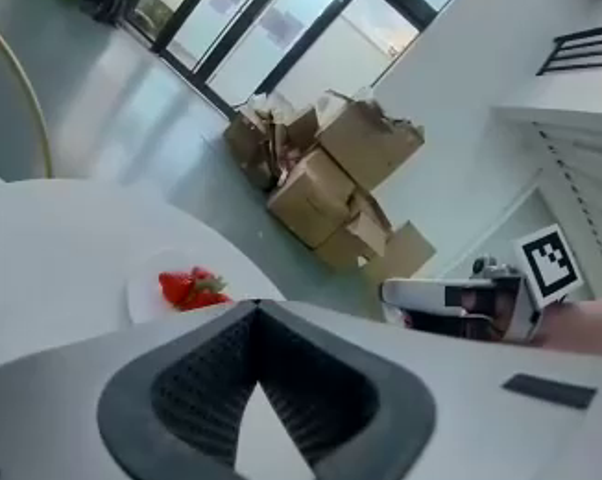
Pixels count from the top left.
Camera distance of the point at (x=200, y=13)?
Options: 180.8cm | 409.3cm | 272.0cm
272.0cm
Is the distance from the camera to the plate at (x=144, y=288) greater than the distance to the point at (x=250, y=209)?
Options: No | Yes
No
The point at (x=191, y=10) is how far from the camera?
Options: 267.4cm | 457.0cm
267.4cm
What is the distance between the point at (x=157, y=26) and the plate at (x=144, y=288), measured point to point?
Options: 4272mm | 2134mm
4272mm
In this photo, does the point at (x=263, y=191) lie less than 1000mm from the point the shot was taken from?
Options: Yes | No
No
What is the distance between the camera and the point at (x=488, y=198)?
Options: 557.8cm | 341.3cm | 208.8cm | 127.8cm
341.3cm
